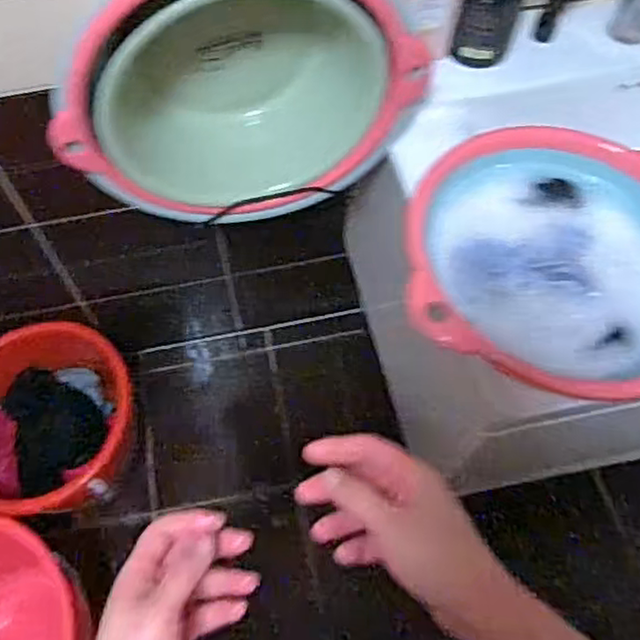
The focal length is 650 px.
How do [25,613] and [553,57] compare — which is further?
[25,613]

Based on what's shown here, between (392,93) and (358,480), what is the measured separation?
424 mm

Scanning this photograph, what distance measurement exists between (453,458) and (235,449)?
21.90 inches

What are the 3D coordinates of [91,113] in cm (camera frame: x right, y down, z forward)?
(-23.1, -20.6, 60.3)

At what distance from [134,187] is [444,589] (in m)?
0.517

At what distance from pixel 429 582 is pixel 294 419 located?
113.8 centimetres

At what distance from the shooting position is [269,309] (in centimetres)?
143.0

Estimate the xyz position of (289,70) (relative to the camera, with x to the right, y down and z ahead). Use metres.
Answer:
(-0.039, -0.311, 0.766)

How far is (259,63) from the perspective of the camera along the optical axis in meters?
0.757

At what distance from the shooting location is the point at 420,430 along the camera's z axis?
3.982 feet

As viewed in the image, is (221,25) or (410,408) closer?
(221,25)

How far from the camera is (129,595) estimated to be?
1.501 ft

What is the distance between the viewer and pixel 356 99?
2.561 feet

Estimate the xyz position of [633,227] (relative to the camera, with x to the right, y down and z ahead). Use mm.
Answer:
(295, -94, 649)

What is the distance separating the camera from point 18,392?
1359 millimetres

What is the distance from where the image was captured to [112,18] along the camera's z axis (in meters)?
0.537

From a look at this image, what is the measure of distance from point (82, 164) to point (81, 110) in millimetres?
70

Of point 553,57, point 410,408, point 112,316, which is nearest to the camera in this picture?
point 553,57

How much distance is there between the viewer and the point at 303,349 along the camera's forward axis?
155.9 cm

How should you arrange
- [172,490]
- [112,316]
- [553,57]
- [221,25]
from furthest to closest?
[172,490]
[112,316]
[553,57]
[221,25]

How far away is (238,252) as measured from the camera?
1.356m

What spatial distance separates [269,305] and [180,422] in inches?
13.67
